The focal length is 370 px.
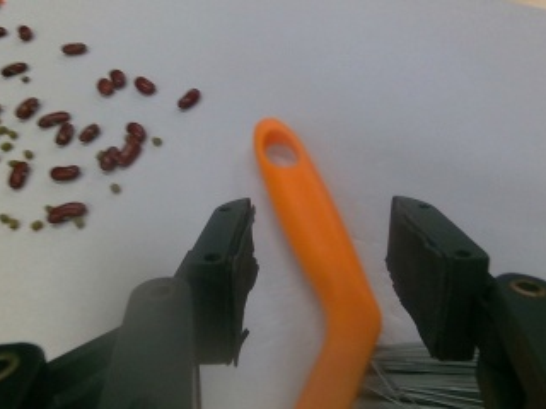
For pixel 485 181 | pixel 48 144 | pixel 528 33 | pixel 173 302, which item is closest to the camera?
pixel 173 302

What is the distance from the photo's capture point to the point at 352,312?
0.14 metres

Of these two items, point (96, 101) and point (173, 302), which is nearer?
point (173, 302)

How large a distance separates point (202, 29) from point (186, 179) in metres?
0.13

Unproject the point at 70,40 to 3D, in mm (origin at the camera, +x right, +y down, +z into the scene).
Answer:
(-140, -115, 262)

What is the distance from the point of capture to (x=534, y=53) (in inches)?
8.56

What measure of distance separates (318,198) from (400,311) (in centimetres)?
5.7

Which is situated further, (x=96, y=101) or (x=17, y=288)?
(x=96, y=101)

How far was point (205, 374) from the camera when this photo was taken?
0.14 metres

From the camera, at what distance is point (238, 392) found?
0.431 feet

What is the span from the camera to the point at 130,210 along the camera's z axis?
17.8cm

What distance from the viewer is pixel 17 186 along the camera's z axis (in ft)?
0.62

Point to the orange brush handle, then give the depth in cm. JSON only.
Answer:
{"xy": [316, 247], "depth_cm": 15.0}

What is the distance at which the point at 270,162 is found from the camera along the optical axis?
0.593 feet

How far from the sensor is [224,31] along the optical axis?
25.4cm

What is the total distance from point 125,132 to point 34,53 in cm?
11.2

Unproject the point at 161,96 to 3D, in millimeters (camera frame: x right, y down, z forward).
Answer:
(-66, -64, 221)

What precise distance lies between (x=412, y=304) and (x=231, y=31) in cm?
22.9
